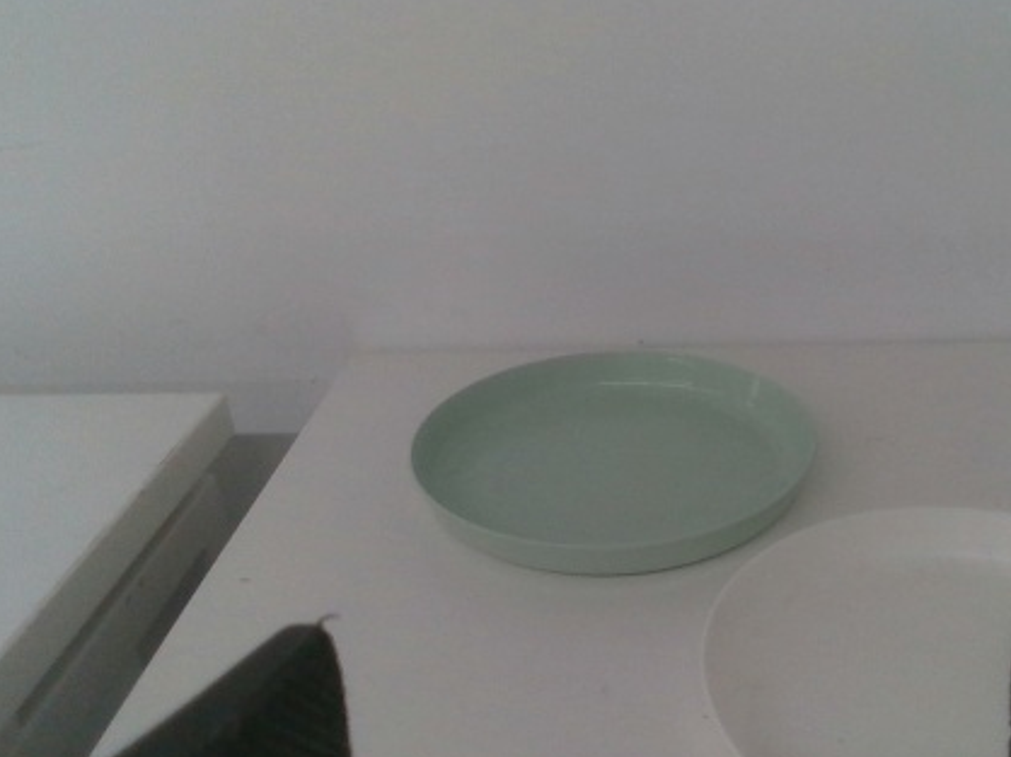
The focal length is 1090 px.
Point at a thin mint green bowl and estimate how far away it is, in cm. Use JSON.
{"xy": [608, 463], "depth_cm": 53.4}
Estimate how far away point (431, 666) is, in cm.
40.3
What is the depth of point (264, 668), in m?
0.103
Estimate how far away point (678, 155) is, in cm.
60.5
